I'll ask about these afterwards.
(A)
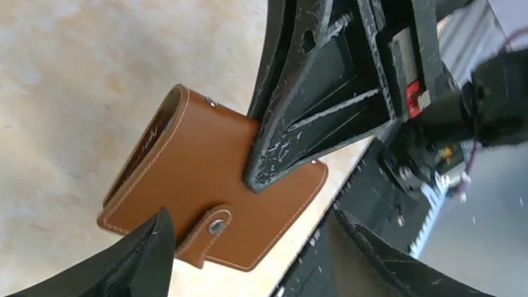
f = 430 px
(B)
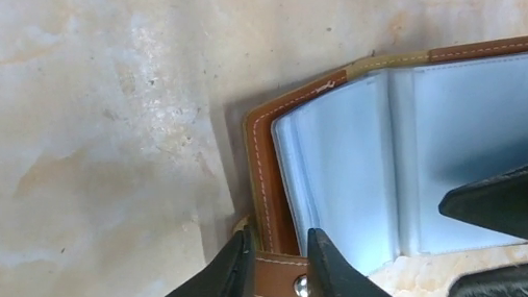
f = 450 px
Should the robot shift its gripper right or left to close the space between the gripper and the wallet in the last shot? right
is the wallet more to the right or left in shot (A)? left
